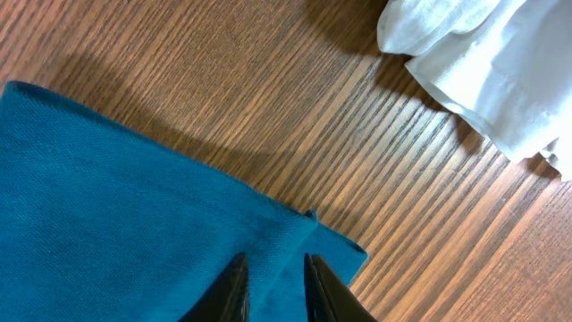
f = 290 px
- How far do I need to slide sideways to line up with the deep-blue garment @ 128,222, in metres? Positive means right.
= -0.074
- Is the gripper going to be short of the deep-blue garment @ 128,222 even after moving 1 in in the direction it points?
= yes
